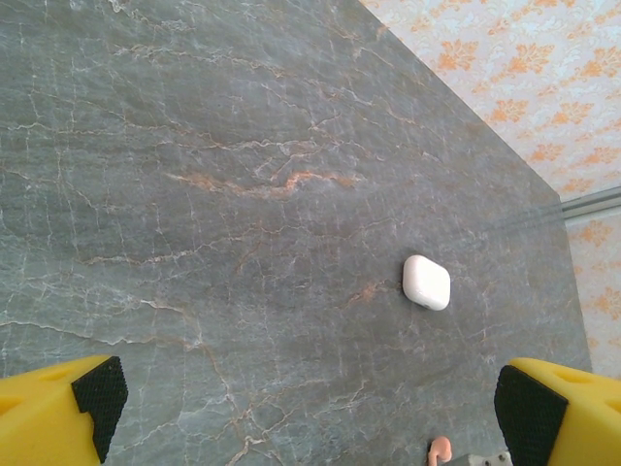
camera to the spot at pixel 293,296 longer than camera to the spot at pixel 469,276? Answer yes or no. no
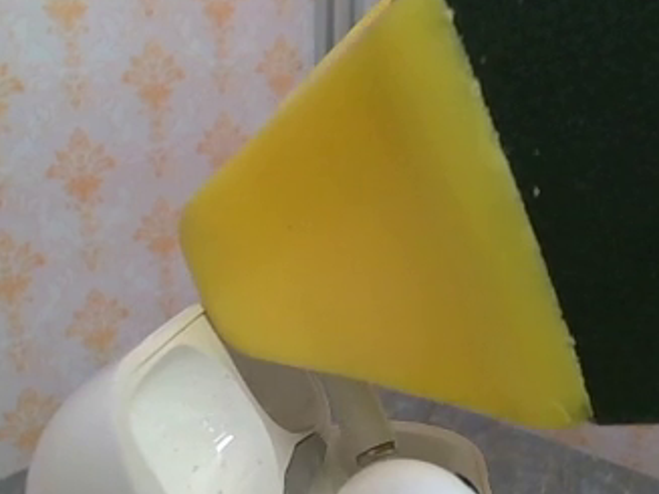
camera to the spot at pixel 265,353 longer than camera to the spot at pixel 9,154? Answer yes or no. no
